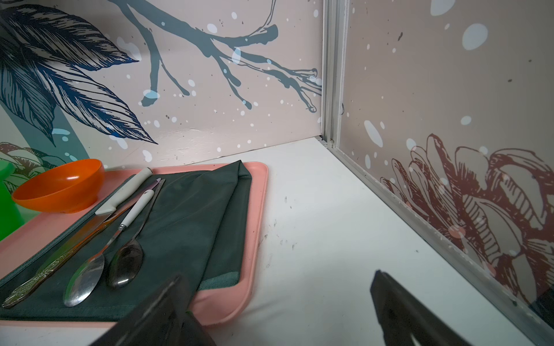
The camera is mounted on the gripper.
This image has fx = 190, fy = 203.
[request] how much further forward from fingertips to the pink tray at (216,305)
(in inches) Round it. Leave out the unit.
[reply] 2
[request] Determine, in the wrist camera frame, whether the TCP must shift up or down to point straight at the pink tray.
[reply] down
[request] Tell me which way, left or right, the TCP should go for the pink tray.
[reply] left
